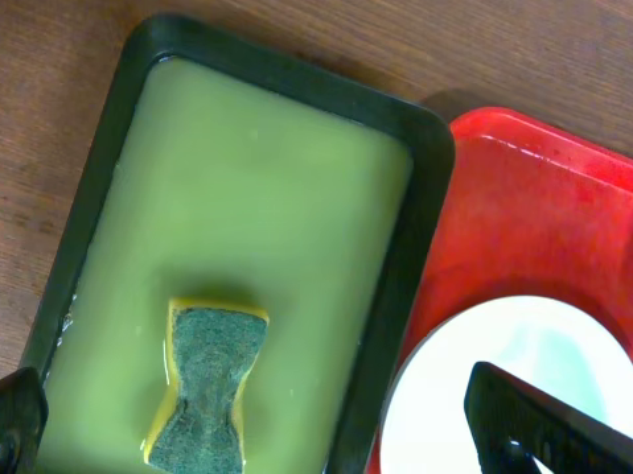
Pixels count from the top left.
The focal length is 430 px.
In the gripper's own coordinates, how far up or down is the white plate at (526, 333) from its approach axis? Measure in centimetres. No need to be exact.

Down: 11cm.

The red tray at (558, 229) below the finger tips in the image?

No.

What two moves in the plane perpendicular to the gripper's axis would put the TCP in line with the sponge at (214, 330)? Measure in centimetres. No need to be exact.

Left: 2cm, down: 8cm.

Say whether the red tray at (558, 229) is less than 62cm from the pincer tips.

Yes.

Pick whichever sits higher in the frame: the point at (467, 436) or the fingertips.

The fingertips.

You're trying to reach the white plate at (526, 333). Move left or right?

Right.

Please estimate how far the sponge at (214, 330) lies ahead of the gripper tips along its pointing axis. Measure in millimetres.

115mm.

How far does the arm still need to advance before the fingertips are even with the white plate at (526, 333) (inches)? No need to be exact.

6in.

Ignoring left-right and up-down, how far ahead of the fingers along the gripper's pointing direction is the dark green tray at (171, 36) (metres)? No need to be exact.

0.18m.

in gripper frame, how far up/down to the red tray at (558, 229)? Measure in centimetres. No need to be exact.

Down: 5cm.

